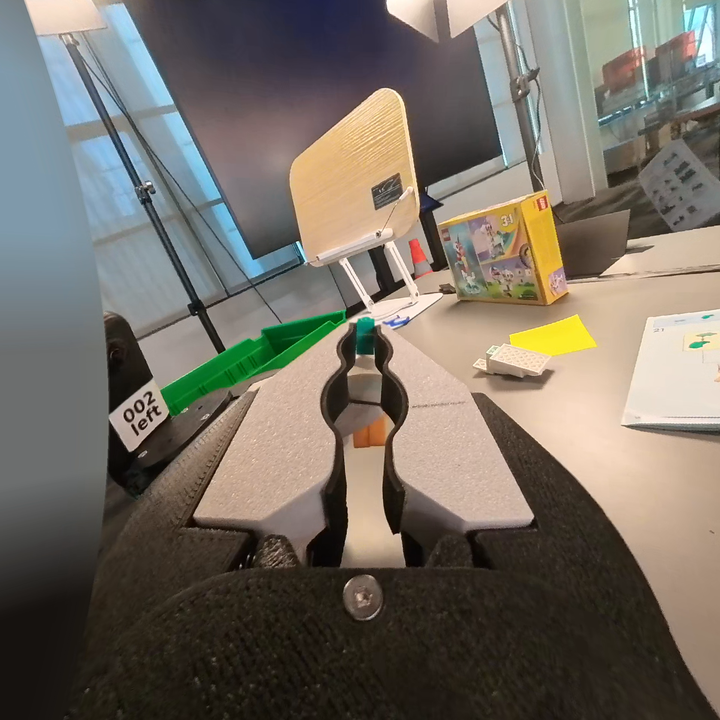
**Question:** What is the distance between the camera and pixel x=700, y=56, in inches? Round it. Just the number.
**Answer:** 164

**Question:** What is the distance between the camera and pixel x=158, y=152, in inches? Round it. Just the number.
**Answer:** 100

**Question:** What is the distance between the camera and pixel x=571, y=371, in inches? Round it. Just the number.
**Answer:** 12

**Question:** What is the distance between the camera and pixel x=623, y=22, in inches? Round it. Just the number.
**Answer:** 172

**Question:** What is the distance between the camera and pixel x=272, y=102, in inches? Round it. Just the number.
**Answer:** 58

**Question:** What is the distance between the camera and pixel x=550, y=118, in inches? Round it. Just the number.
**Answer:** 173

